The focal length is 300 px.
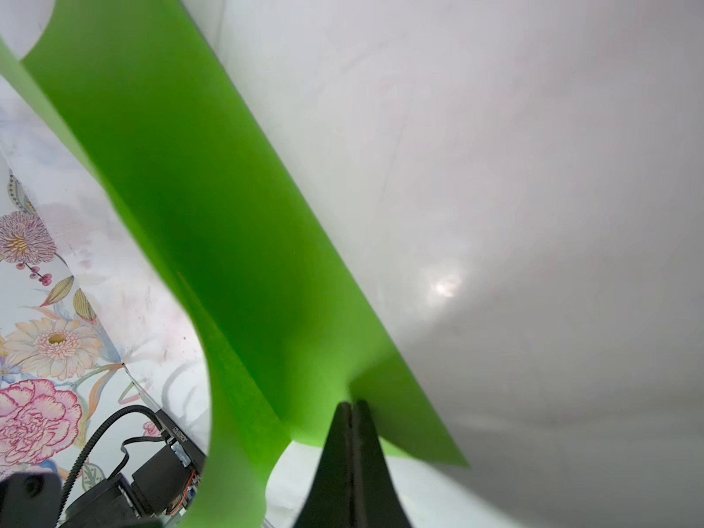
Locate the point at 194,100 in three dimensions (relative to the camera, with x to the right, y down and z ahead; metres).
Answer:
(-0.043, -0.041, 0.077)

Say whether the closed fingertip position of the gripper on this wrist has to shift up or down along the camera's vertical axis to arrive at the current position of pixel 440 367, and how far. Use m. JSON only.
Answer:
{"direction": "up", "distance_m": 0.024}

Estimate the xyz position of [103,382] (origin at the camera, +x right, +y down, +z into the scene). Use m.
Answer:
(-0.514, 0.229, 0.614)

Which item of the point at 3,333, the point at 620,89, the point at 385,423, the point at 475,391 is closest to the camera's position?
the point at 620,89

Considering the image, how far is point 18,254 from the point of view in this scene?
0.51 meters

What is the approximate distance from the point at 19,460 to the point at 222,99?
817 millimetres

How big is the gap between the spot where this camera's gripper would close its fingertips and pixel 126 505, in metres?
0.45

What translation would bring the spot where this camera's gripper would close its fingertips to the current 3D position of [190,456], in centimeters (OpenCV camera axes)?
(-22.0, 20.0, 31.8)

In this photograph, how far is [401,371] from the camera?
77mm

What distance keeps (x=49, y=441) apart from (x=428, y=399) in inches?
32.01

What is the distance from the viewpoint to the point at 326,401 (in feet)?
0.36

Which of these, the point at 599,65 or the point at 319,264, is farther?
the point at 319,264

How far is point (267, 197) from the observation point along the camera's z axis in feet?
0.26

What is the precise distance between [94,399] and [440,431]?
0.79 meters

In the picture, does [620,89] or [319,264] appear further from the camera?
[319,264]

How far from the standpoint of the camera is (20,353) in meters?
0.52

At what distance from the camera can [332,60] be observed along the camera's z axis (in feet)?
0.17

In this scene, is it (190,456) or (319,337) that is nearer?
(319,337)

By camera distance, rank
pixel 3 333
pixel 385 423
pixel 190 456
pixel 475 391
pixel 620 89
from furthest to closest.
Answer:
pixel 3 333, pixel 190 456, pixel 385 423, pixel 475 391, pixel 620 89

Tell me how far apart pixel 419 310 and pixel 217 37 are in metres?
0.07

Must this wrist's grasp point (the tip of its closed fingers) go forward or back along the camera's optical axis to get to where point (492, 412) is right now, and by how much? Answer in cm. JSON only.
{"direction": "back", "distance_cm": 3.1}

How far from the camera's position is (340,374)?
3.79 inches

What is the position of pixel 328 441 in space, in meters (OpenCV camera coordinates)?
(-0.006, 0.042, 0.077)

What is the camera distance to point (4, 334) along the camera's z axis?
507 millimetres

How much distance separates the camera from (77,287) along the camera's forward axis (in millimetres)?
569

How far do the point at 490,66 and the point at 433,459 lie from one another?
89 millimetres

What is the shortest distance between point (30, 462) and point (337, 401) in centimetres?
78.7
